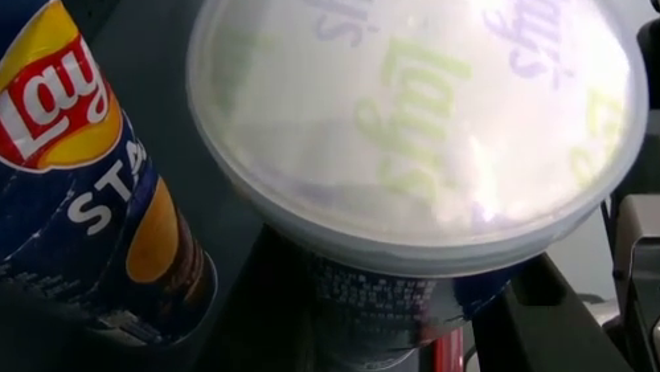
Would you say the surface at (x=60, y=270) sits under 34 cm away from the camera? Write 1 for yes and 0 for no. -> 1
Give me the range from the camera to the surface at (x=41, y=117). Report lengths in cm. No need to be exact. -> 12 cm from the camera.
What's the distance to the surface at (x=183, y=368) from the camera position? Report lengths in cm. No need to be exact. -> Approximately 24 cm.
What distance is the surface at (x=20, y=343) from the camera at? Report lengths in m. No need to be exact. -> Around 0.26 m.
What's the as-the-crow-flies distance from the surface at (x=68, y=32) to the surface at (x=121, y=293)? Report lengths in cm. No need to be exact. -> Around 11 cm.
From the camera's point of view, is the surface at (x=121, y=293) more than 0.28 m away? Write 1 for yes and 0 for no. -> 0
